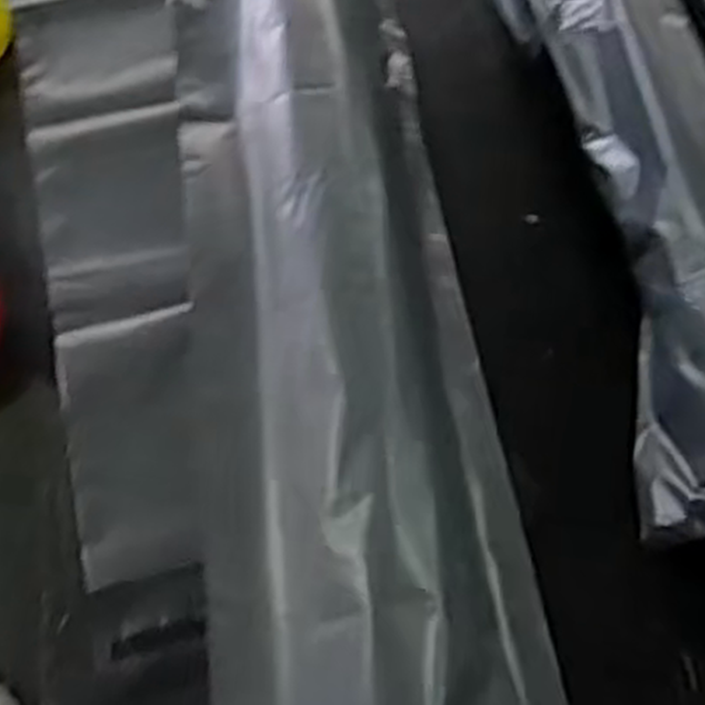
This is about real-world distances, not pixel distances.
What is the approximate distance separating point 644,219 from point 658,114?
0.07 m

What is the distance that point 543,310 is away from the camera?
67.5 centimetres

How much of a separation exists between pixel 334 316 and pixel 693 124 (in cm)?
25.2

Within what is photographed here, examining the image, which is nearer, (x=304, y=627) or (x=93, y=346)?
(x=304, y=627)

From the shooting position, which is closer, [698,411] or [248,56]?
[698,411]

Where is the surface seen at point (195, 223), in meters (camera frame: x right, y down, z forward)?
(-0.097, -0.079, 0.632)

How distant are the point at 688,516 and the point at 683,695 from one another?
0.09 meters

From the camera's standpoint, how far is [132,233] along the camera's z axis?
711 millimetres

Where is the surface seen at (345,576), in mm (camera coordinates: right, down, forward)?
(-4, 105, 515)

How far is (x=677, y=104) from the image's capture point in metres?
0.64

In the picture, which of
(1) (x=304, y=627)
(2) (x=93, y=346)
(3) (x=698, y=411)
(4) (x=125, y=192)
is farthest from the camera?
(4) (x=125, y=192)

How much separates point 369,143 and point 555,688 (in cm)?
33.9

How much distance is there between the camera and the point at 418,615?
1.706ft

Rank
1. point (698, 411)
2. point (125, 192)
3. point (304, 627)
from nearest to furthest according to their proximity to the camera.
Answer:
1. point (304, 627)
2. point (698, 411)
3. point (125, 192)

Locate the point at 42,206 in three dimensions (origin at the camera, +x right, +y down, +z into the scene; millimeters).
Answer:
(-218, -102, 719)

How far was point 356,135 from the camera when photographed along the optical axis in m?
0.67

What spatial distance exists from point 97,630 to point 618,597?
0.926 ft

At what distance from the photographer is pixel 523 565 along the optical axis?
0.57 meters

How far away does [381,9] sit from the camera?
31.28 inches

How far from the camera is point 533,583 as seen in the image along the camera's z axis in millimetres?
571

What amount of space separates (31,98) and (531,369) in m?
0.42

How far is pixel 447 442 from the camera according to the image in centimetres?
58.0

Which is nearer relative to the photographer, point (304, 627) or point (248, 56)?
point (304, 627)
